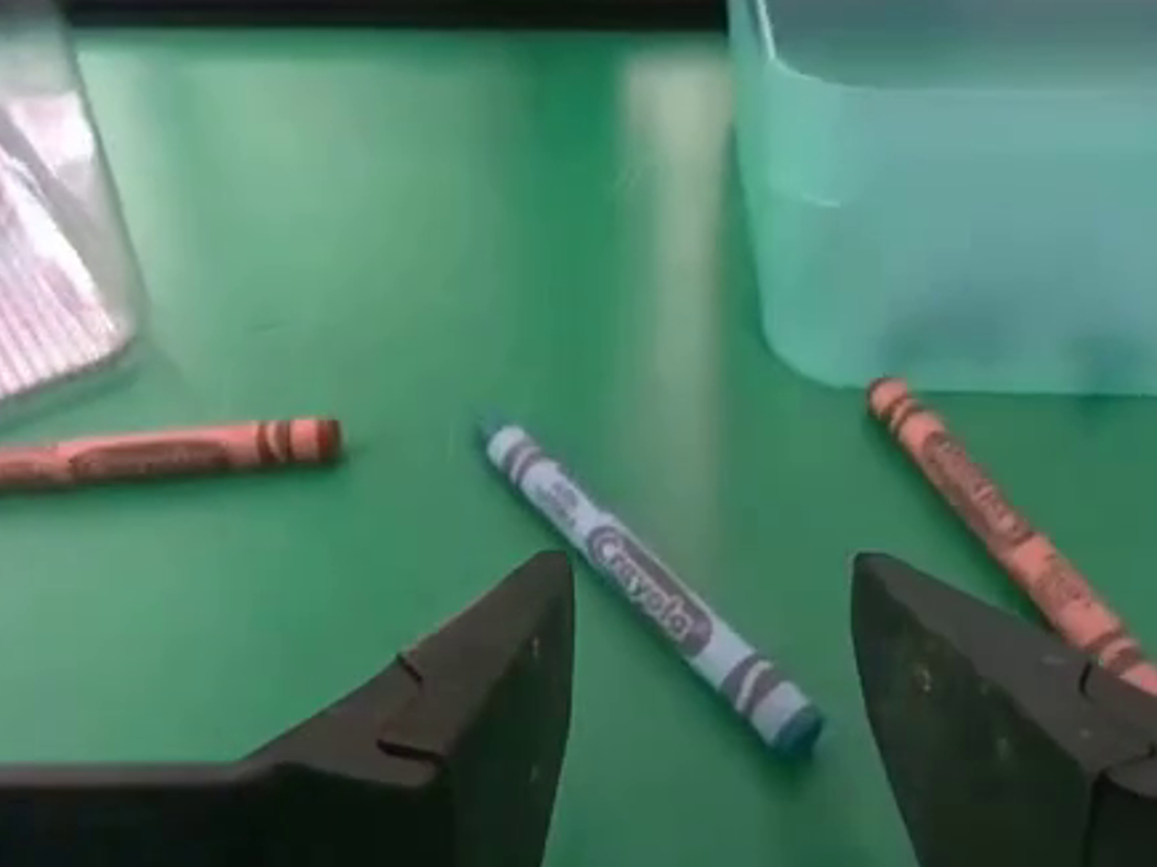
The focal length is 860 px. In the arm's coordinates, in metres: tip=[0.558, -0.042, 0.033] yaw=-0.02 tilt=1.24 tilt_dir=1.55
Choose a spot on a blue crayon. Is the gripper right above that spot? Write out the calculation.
Blue crayon: pixel (655, 586)
Going straight down, the gripper lands at: (703, 722)
Error right in the image ≈ -0.007 m
Error up in the image ≈ 0.021 m
Image right, in the arm's axes = (cos(yaw), sin(yaw)) = (cos(-0.02), sin(-0.02)) = (1.000, -0.020)
Image up, in the arm's axes = (-sin(yaw), cos(yaw)) = (0.020, 1.000)
Move = error right * image right + error up * image up = -0.007 * (1.000, -0.020) + 0.021 * (0.020, 1.000) = (-0.007, 0.021) m
Goal = tip + move = (0.558, -0.042) + (-0.007, 0.021) = (0.551, -0.021) m
Distance to move = sqrt((-0.007)^2 + 0.021^2) = 0.022 m
Lined up (within 0.02 m)? 0.022 >= 0.02, so no
